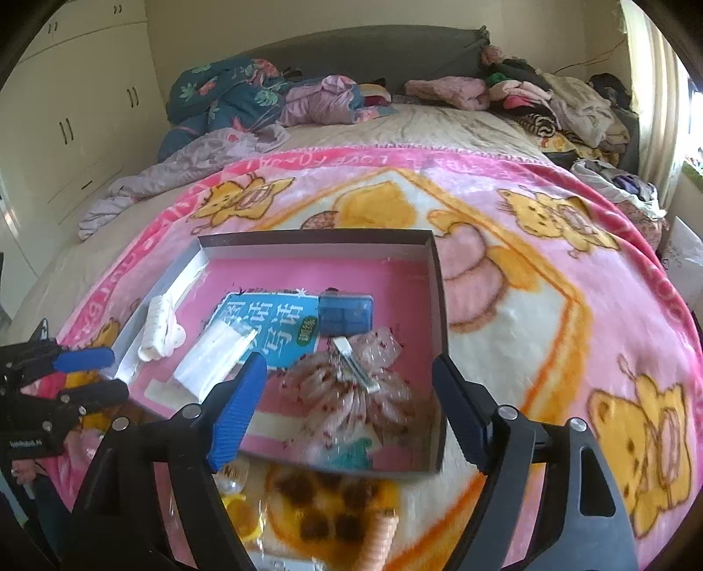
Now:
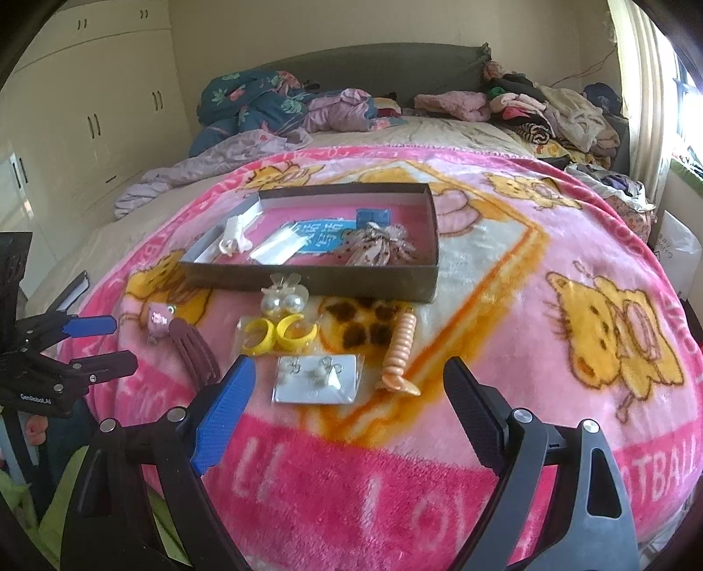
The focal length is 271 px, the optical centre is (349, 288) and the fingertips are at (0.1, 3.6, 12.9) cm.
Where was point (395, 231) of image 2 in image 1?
[378, 355]
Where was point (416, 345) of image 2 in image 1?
[396, 545]
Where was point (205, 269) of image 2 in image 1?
[123, 398]
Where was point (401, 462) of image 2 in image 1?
out of view
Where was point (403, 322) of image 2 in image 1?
[379, 528]
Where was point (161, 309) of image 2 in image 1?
[92, 440]
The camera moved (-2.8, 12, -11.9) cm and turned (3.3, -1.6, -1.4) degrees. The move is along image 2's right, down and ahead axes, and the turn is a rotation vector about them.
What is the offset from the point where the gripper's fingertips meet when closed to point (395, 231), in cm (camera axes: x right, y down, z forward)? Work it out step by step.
Same point in image 1: (378, 355)
Lens distortion: small
With the camera's turn undone = (378, 355) rotated by (-3.3, 1.6, 1.4) degrees = (384, 373)
Disparity in y = 373 - 231 = 142 px
Pixels from centre = 373 - 288 = 85 px
Depth = (focal length * move down - pixels from centre * move ahead) / disparity = (271 * 12 - 85 * (-11.9)) / 142 = (3252 - (-1011.5)) / 142 = 4263.5 / 142 = 30.0 cm
Right of the camera ~ 5.3 cm
Down from the camera ~ -6.5 cm
Offset = (right, down, depth) - fingertips = (5.3, -6.5, 30.0) - (0.1, 3.6, 12.9) = (5.2, -10.1, 17.1) cm
Between the fingers? no
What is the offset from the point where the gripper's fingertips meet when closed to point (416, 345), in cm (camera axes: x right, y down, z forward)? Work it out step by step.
Same point in image 1: (396, 545)
Lens distortion: too large to triangulate
Estimated depth ~ 21.8 cm
Right of the camera ~ 5.6 cm
Down from the camera ~ 4.7 cm
Offset = (right, down, depth) - fingertips = (5.6, 4.7, 21.8) - (0.1, 3.6, 12.9) = (5.5, 1.1, 8.9) cm
Between the fingers? no
